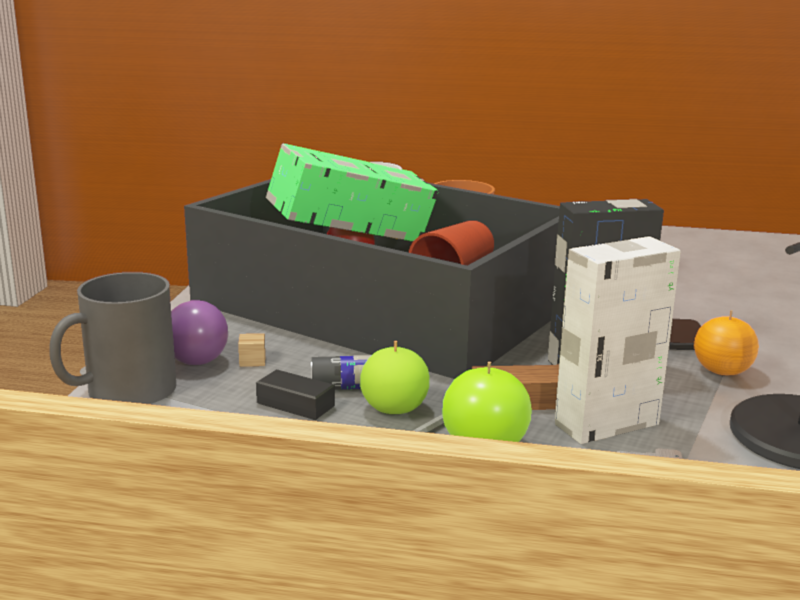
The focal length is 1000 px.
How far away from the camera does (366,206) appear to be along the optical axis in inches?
45.54

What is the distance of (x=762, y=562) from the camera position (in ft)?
1.520

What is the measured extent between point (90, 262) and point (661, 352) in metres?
3.236

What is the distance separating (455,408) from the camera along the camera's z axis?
0.845 metres

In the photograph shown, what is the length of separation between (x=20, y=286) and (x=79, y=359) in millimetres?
585

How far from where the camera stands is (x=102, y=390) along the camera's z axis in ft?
3.078

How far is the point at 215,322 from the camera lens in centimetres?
100.5

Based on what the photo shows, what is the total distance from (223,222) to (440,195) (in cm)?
28.5

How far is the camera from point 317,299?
108.0 centimetres

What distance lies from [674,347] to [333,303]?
1.227 ft

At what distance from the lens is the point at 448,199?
4.095 feet

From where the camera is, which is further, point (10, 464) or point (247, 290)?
point (247, 290)

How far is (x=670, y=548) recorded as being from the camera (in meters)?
0.469

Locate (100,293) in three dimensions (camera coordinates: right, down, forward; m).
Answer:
(-0.292, -0.006, 0.970)

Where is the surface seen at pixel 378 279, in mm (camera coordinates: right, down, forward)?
(-22, -21, 1026)

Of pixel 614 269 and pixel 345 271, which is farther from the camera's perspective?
pixel 345 271

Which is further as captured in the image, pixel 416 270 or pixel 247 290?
pixel 247 290

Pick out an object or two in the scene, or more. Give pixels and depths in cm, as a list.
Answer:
- mug (122,338): 91.5 cm
- ball (198,332): 99.3 cm
